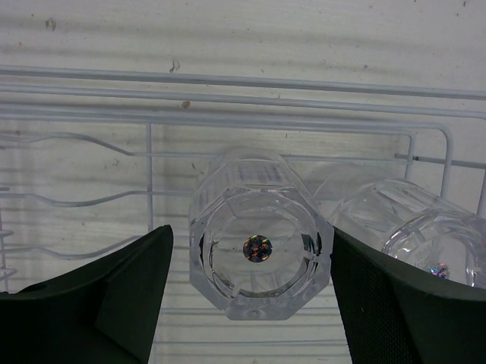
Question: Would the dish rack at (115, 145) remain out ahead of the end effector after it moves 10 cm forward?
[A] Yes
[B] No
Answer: [B]

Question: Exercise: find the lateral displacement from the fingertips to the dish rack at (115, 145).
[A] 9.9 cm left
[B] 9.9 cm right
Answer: [A]

